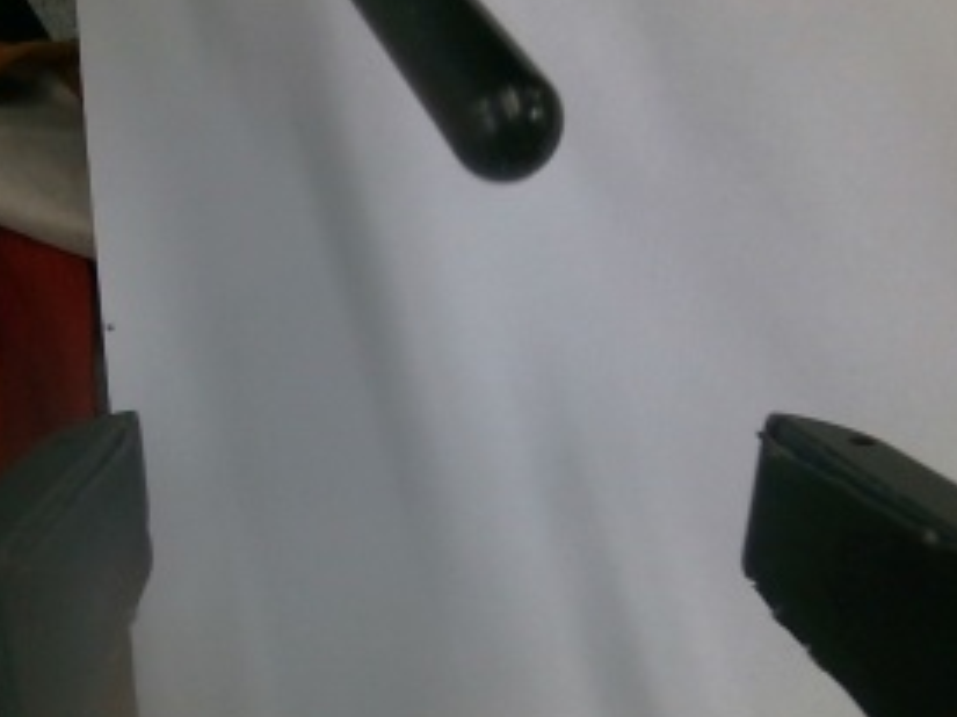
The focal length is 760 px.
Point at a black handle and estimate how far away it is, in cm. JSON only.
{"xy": [485, 92], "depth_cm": 8.0}
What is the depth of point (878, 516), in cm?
7.5
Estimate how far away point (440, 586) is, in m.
0.179
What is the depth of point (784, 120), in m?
0.180
